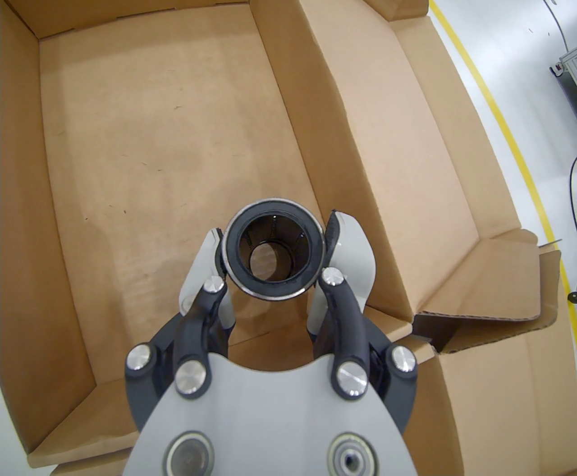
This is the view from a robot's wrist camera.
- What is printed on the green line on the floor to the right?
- The floor line is yellow, with no visible print.
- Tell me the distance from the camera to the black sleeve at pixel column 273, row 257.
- ~176 millimetres.
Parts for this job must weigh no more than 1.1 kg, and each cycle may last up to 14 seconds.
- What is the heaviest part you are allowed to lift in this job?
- 1.1 kg
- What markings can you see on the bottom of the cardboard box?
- The brown cardboard has a few small dark scuffs or scratches.
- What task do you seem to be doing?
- Picking or placing a hollow cylindrical part at a cardboard box.
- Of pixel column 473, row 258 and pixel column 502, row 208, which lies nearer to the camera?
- Pixel column 473, row 258.
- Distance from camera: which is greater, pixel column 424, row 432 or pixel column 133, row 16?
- Pixel column 133, row 16.
